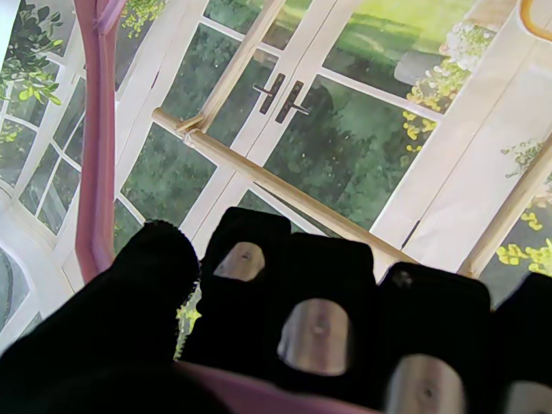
Tell me how much more distant the surface at (273, 122) is than the surface at (404, 256). Reply in plain English.
The surface at (273, 122) is farther by 322 millimetres.
Tell me how much more distant the surface at (423, 202) is than the surface at (245, 226). Reply in plain English.
The surface at (423, 202) is farther by 389 millimetres.
Tell me how much more distant the surface at (5, 104) is than the surface at (364, 138). Reply in plain English.
The surface at (5, 104) is farther by 434 millimetres.
